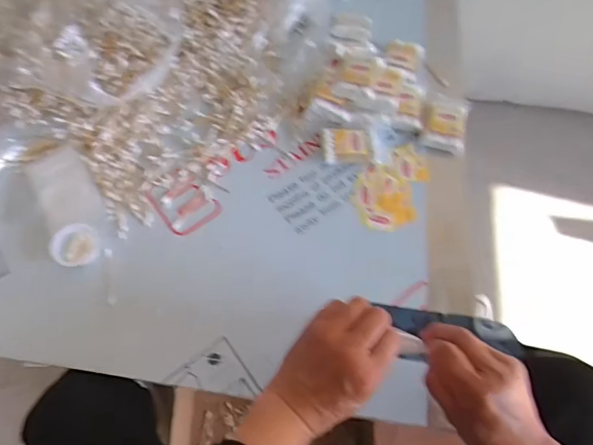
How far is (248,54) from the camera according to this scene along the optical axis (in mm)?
630

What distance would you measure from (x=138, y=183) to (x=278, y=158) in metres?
0.193

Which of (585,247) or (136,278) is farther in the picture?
(585,247)

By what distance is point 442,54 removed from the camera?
29.15 inches

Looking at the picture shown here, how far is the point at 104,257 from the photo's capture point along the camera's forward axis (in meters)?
0.510

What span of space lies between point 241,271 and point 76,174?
25.9 cm

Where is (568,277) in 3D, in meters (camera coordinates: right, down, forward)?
(0.760, 0.155, 1.238)

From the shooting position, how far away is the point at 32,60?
56.4cm

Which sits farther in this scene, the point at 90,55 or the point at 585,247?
the point at 585,247

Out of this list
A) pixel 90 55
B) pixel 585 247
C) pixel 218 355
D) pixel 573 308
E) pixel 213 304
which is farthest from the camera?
pixel 573 308

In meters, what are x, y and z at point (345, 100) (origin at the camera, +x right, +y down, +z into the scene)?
(0.068, -0.171, 0.599)

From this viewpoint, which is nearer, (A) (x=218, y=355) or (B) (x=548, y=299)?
(A) (x=218, y=355)

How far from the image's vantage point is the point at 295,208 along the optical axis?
0.564 metres

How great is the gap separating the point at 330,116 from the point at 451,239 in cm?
22.8

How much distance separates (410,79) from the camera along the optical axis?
2.100 feet

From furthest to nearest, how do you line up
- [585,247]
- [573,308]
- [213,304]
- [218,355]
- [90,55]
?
[573,308]
[585,247]
[90,55]
[213,304]
[218,355]

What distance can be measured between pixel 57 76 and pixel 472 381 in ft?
2.038

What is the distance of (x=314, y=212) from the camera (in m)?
0.562

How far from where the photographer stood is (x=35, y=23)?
0.581m

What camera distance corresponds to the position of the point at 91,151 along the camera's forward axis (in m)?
0.561

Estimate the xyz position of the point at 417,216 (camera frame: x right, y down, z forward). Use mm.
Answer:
(160, -7, 574)

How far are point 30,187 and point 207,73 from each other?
29.1cm

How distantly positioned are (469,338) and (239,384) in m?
0.244
